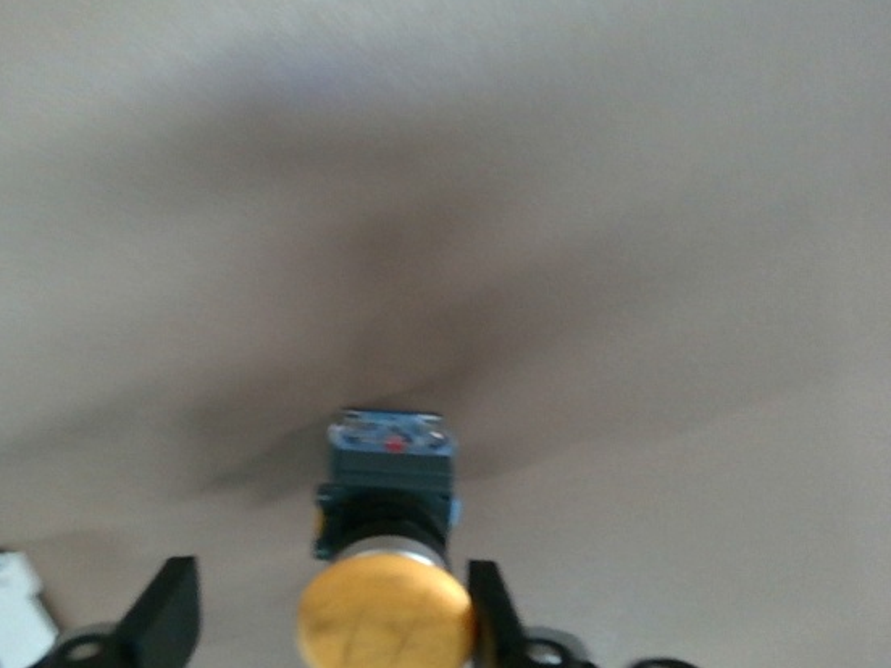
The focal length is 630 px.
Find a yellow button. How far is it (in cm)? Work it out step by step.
Position in the image: (386, 618)
Endpoints: (297, 627), (473, 627)
Apparent size = 473 − 297 = 176 px
True size ≈ 3.7 cm
Depth = focal length × true size ÷ apparent size = 630 × 3.7 ÷ 176 = 13.2 cm
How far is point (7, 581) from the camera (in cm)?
20.6
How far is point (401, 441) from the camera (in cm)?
17.7
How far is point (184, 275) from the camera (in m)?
0.177
